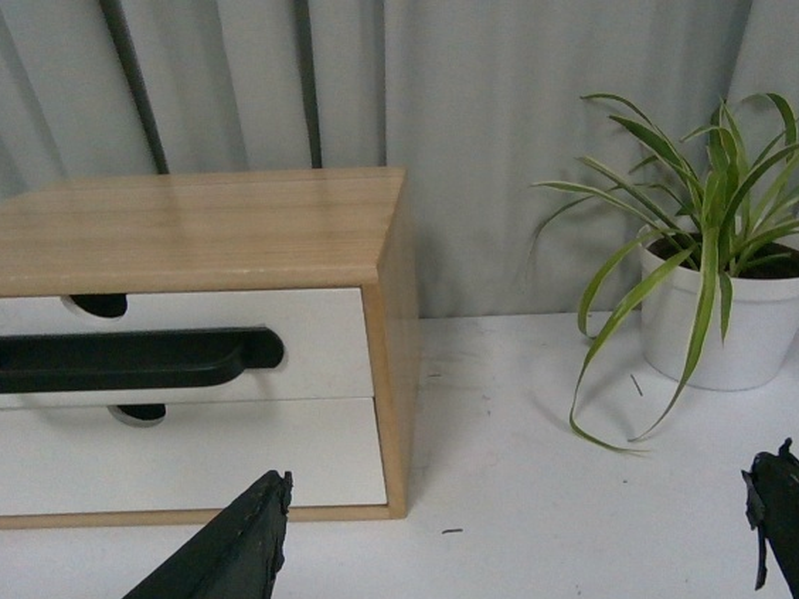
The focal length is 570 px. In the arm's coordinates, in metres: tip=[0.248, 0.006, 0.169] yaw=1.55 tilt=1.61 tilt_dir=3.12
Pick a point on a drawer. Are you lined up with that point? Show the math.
Drawer: pixel (327, 340)
Spot straight below the gripper: below the image
Error right in the image ≈ -0.087 m
Error up in the image ≈ 0.232 m
Image right, in the arm's axes = (cos(yaw), sin(yaw)) = (cos(1.55), sin(1.55)) = (0.021, 1.000)
Image up, in the arm's axes = (-sin(yaw), cos(yaw)) = (-1.000, 0.021)
Move = error right * image right + error up * image up = -0.087 * (0.021, 1.000) + 0.232 * (-1.000, 0.021) = (-0.234, -0.082) m
Target = tip + move = (0.248, 0.006) + (-0.234, -0.082) = (0.014, -0.076) m
Length of the move = sqrt((-0.234)^2 + (-0.082)^2) = 0.248 m
Lined up (within 0.02 m)? 0.248 >= 0.02, so no
